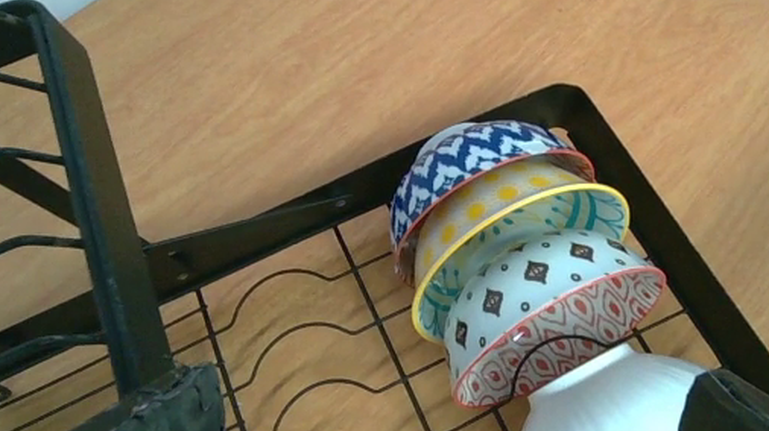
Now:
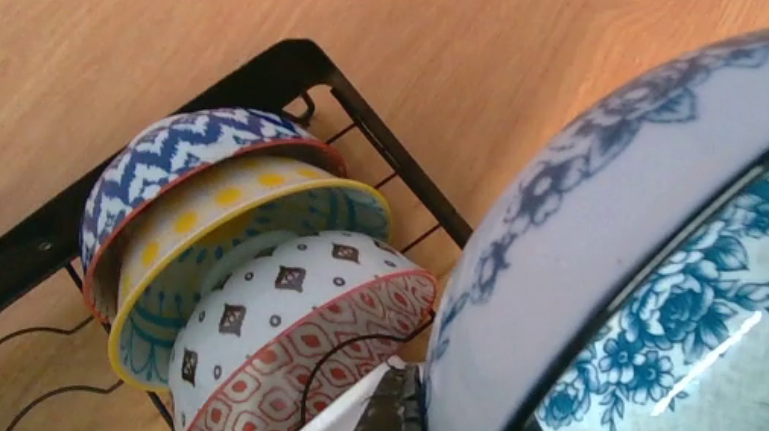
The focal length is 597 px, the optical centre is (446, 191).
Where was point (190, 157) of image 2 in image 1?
[514, 147]
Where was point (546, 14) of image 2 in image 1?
[747, 108]
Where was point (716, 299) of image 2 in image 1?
out of view
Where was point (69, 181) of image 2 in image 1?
[333, 165]
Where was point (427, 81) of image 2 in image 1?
[639, 143]
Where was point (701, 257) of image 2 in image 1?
out of view
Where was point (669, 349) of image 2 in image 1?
out of view
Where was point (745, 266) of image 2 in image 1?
out of view
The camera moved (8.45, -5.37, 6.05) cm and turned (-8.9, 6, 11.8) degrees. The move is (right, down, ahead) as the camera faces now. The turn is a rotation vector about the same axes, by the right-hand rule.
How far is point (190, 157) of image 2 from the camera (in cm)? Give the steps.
In image 1: (514, 147)
Lens distortion: small
Without the rotation = (514, 147) rotated by (8.9, -6, -11.8) degrees = (432, 46)
Shift in x = 432 - 190 = 242 px
Pixels from centre = 432 - 446 = -14 px
Depth = (focal length · move right - pixels from centre · move ahead) / shift = (597 · 8.45 - (-14) · 6.05) / 242 = (5044.65 - (-84.7)) / 242 = 5129.35 / 242 = 21.2 cm
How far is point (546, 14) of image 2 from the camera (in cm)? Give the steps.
In image 1: (747, 108)
Lens distortion: small
Without the rotation = (747, 108) rotated by (8.9, -6, -11.8) degrees = (651, -37)
Shift in x = 651 - 546 = 105 px
Pixels from centre = 651 - 446 = 205 px
Depth = (focal length · move right - pixels from centre · move ahead) / shift = (597 · 8.45 - 205 · 6.05) / 105 = (5044.65 - 1240.25) / 105 = 3804.4 / 105 = 36.2 cm
